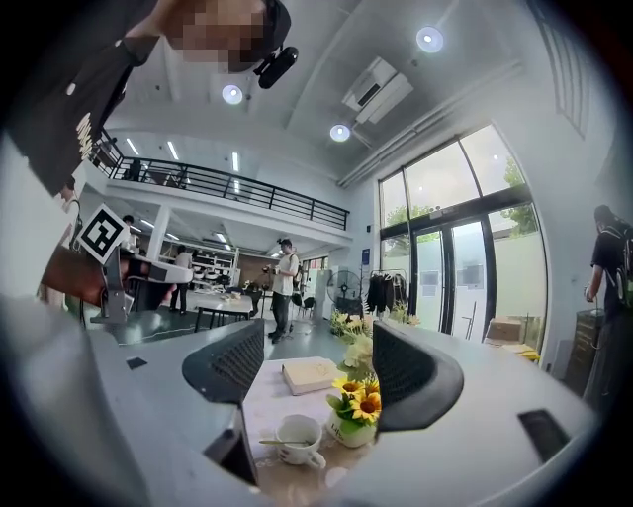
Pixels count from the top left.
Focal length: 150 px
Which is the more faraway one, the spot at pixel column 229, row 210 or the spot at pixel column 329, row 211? the spot at pixel column 329, row 211
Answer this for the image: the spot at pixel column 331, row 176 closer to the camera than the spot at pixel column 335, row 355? no
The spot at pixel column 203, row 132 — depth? 3.19 m
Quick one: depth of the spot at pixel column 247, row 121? 3.63 m
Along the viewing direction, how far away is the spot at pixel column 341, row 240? 4.42 m
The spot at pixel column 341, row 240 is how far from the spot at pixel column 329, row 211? 0.99 m
